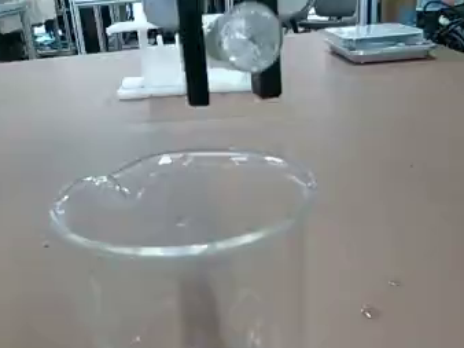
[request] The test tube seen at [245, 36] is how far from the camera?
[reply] 24.0cm
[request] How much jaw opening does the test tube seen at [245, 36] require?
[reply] 3.4cm
